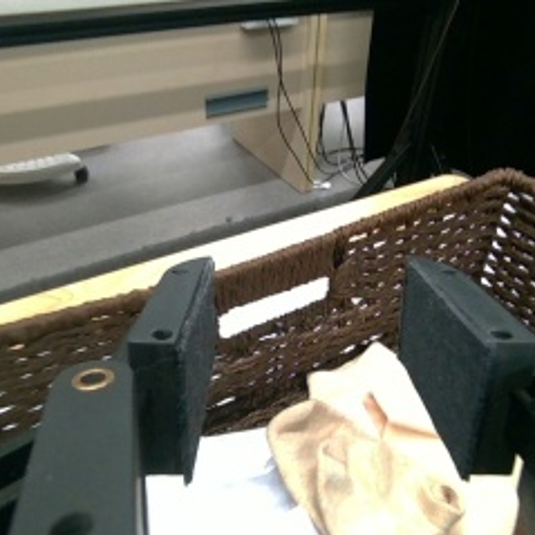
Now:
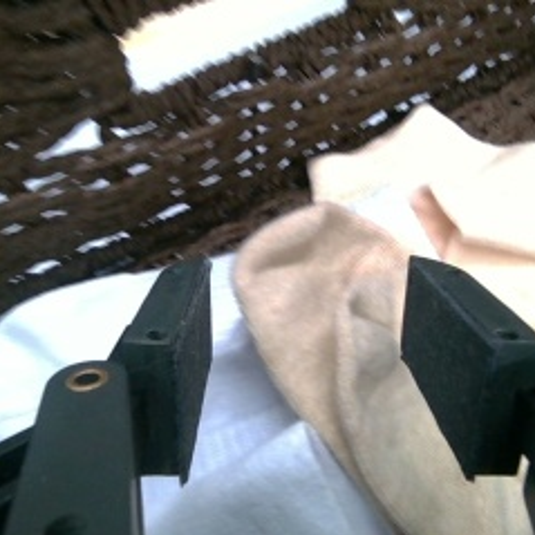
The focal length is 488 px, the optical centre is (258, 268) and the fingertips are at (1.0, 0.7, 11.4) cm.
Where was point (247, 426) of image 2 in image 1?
[268, 513]
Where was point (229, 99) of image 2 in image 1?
[265, 342]
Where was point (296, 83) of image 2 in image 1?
[300, 334]
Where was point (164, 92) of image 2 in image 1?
[233, 339]
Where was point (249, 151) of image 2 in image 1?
[273, 368]
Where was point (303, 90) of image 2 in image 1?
[304, 337]
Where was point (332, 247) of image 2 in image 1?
[318, 424]
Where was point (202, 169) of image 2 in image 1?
[247, 377]
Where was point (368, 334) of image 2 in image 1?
[331, 464]
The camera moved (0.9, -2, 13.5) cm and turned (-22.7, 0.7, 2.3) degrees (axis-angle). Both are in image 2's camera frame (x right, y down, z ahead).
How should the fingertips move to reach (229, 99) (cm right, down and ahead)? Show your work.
In image 1: (265, 342)
Lens distortion: small
Corrected for the turn = (265, 342) rotated by (22.7, -0.7, -2.3) degrees = (258, 145)
Disparity in y = 145 − 99 = 46 px
Pixels from centre = 145 − 268 = -123 px
Depth = (focal length × move down − pixels from centre × move ahead) / disparity = (488 × (-2) − (-123) × 13.5) / 46 = (-976 − (-1660.5)) / 46 = 684.5 / 46 = 14.9 cm
Right of the camera = (x − centre x) × depth / focal length = (229 − 258) × 14.9 / 488 = -0.9 cm
Down from the camera = (y − centre y) × depth / focal length = (99 − 268) × 14.9 / 488 = -5.2 cm
From the fingertips = (right, down, depth) − fingertips = (-0.9, -5.2, 14.9) − (1.0, 0.7, 11.4) = (-1.9, -5.9, 3.5) cm
Between the fingers? no
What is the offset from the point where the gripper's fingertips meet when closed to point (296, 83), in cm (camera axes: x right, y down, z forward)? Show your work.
In image 1: (300, 334)
Lens distortion: small
Corrected for the turn = (300, 334) rotated by (22.7, -0.7, -2.3) degrees = (294, 136)
Disparity in y = 136 − 83 = 53 px
Pixels from centre = 136 − 268 = -132 px
Depth = (focal length × move down − pixels from centre × move ahead) / disparity = (488 × (-2) − (-132) × 13.5) / 53 = (-976 − (-1782)) / 53 = 806 / 53 = 15.2 cm
Right of the camera = (x − centre x) × depth / focal length = (296 − 258) × 15.2 / 488 = 1.2 cm
Down from the camera = (y − centre y) × depth / focal length = (83 − 268) × 15.2 / 488 = -5.8 cm
From the fingertips = (right, down, depth) − fingertips = (1.2, -5.8, 15.2) − (1.0, 0.7, 11.4) = (0.2, -6.5, 3.8) cm
Between the fingers? no
